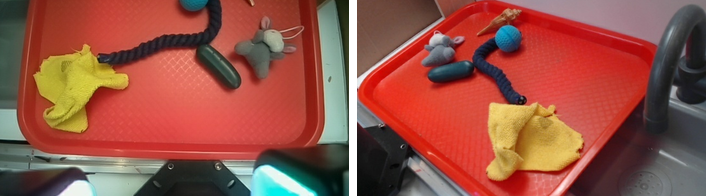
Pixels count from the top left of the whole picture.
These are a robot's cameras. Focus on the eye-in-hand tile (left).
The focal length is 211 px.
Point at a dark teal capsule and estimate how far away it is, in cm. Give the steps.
Pixel: (218, 66)
Opposite edges: (199, 47), (239, 85)
Size in pixels = √((239 − 199)² + (85 − 47)²) = 55 px
True size ≈ 7.2 cm
Distance = focal length × true size / size in pixels = 211 × 7.2 / 55 = 27.6 cm
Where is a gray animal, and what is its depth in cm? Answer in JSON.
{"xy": [262, 47], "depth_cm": 26.4}
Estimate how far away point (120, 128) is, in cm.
27.8
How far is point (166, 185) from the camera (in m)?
0.252
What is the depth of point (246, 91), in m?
0.289
